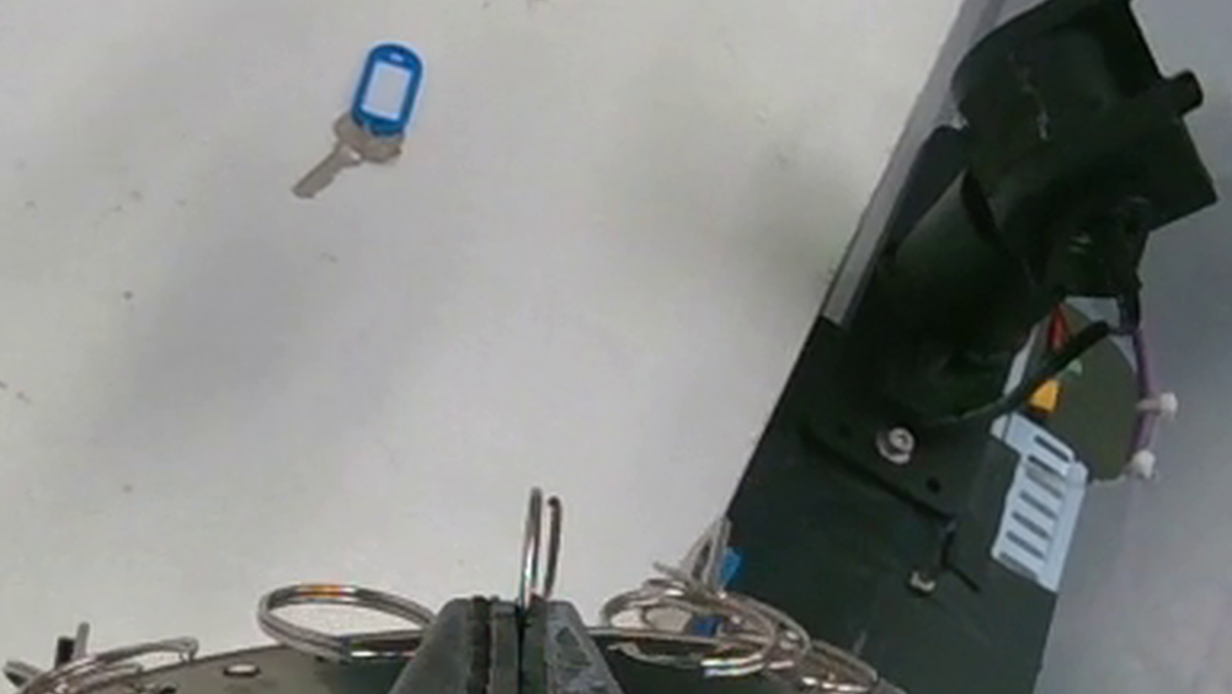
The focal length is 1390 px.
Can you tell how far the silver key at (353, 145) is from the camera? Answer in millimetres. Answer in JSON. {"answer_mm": 518}
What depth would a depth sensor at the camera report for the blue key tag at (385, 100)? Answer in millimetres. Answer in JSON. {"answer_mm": 530}
